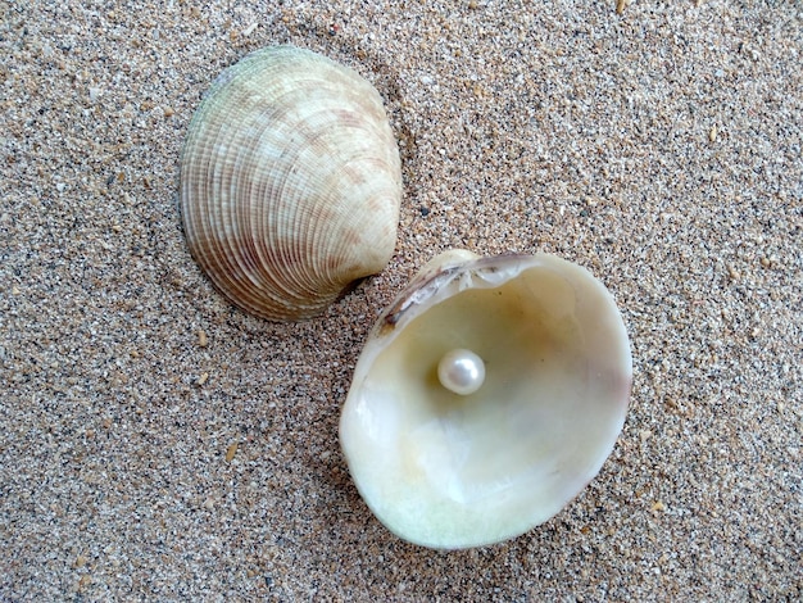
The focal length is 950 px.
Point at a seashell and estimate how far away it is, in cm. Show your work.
Pixel: (486, 397)
Opposite edges: (384, 522), (586, 271)
Size in pixels = sqrt((586 - 384)**2 + (522 - 271)**2) = 322 px
Physical size ~ 4.9 cm
Distance = focal length * physical size / size in pixels = 950 * 4.9 / 322 = 14.5 cm
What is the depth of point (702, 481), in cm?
15.5
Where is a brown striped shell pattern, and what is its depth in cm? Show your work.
Pixel: (289, 182)
Opposite edges: (284, 318), (294, 49)
Size in pixels = sqrt((294 - 284)**2 + (318 - 49)**2) = 269 px
Physical size ~ 4.1 cm
Distance = focal length * physical size / size in pixels = 950 * 4.1 / 269 = 14.5 cm
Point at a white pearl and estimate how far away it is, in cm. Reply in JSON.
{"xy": [461, 371], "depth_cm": 14.1}
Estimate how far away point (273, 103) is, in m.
0.144
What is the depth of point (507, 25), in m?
0.153
